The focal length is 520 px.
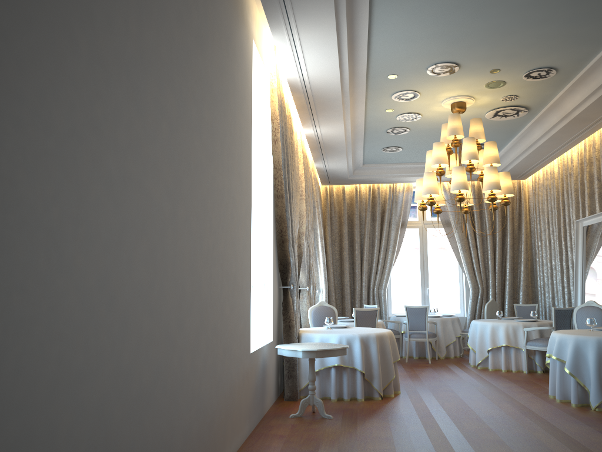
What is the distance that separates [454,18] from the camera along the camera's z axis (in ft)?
18.7

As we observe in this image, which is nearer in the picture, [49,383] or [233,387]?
[49,383]

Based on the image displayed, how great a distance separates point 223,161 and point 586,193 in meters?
7.77

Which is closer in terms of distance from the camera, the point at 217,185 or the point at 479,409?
the point at 217,185

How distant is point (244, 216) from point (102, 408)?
2954 mm

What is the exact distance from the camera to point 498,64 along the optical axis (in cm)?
685

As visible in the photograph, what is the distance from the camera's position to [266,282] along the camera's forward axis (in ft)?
21.7

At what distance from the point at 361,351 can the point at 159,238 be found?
441 cm

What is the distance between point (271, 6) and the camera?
16.3 feet

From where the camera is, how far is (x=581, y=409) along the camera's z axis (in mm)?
6058

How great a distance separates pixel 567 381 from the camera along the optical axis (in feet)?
21.3

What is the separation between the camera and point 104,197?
2.21 meters

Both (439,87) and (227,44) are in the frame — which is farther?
(439,87)

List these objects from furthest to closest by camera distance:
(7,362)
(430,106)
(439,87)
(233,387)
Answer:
(430,106), (439,87), (233,387), (7,362)

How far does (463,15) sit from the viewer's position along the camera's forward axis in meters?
5.63

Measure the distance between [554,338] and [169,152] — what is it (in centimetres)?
580

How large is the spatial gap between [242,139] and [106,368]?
123 inches

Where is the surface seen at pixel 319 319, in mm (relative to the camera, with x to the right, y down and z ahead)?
(300, 1511, 8455)

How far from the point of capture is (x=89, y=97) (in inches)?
83.0

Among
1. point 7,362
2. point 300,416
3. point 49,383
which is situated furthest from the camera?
point 300,416

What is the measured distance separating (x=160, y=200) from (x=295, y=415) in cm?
370

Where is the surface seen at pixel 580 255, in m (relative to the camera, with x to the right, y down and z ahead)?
(4.94, 0.53, 9.22)

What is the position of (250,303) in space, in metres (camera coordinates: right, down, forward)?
(-0.50, 0.77, 5.18)
